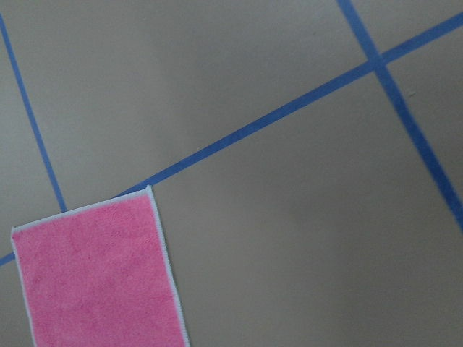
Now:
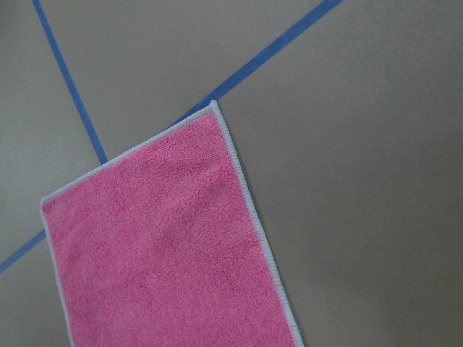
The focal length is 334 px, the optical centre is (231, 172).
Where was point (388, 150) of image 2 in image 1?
[261, 252]
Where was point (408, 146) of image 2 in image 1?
[273, 253]
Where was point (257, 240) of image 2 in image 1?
[171, 295]
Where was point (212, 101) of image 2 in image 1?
[148, 186]
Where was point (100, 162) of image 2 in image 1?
[60, 206]
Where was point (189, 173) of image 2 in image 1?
[127, 237]
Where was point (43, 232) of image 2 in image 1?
[12, 254]
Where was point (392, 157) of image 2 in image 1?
[262, 258]
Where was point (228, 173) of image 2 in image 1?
[155, 244]
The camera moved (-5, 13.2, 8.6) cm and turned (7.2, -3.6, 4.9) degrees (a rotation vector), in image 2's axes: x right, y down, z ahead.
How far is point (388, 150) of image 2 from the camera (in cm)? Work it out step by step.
Same point in image 1: (261, 252)
Lens distortion: small
With the camera's turn undone = (261, 252) rotated by (-7.2, 3.6, -4.9) degrees = (293, 295)
Parallax in y = 295 − 150 = 145 px
Pixels from centre = 295 − 172 = 123 px
Depth = (focal length × move down − pixels from centre × move ahead) / parallax = (334 × 13.2 − 123 × 8.6) / 145 = (4408.8 − 1057.8) / 145 = 3351 / 145 = 23.1 cm
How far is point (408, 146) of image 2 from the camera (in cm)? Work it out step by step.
Same point in image 1: (273, 253)
Lens distortion: small
With the camera's turn undone = (273, 253) rotated by (-7.2, 3.6, -4.9) degrees = (306, 295)
Parallax in y = 295 − 146 = 149 px
Pixels from centre = 295 − 172 = 123 px
Depth = (focal length × move down − pixels from centre × move ahead) / parallax = (334 × 13.2 − 123 × 8.6) / 149 = (4408.8 − 1057.8) / 149 = 3351 / 149 = 22.5 cm
